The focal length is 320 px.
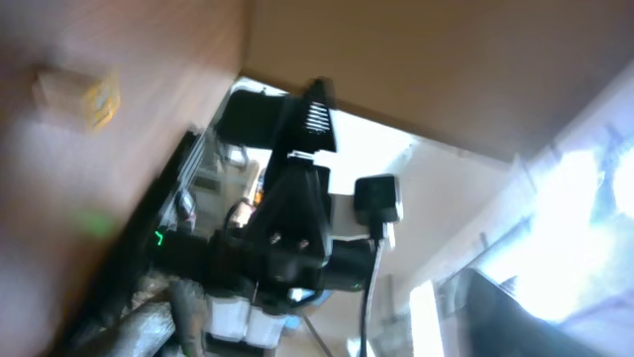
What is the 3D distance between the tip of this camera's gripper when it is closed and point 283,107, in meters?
0.198

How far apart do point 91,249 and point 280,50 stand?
52.7 centimetres

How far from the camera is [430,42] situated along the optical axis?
633 mm

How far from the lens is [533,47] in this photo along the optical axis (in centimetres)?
61.8

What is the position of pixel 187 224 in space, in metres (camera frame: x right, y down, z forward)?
(-0.168, 0.059, 0.414)

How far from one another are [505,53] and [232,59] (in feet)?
1.758

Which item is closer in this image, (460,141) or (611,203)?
(460,141)

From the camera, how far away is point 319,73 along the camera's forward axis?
70.1 centimetres

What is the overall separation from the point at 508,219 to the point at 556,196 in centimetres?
38.9

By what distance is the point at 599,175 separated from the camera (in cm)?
186.1

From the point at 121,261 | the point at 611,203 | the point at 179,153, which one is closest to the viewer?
the point at 121,261

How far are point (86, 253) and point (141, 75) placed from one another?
0.569 feet

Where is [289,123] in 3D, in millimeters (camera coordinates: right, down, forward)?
(-23, -46, 268)

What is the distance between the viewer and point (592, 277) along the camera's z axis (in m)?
1.838

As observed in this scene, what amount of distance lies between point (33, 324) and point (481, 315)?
0.322 m

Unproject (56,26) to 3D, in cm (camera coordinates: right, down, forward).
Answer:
(-15.7, -9.2, 19.1)

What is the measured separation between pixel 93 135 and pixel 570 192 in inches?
98.30

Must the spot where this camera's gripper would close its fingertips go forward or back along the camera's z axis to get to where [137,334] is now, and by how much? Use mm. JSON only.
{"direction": "back", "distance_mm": 25}

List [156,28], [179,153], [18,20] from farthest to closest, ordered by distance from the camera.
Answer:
[179,153], [156,28], [18,20]

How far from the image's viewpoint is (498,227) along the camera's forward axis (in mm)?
2500

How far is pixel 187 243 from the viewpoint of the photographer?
1.233 ft

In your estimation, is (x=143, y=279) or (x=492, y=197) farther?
(x=492, y=197)

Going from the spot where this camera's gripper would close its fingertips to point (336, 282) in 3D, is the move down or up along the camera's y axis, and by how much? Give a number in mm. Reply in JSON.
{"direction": "down", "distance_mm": 76}

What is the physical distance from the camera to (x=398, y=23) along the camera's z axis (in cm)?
61.9

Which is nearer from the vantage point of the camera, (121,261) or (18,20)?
(18,20)

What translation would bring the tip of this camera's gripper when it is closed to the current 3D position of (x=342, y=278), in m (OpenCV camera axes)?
(0.026, 0.070, 0.242)

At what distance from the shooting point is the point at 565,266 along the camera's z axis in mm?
1987
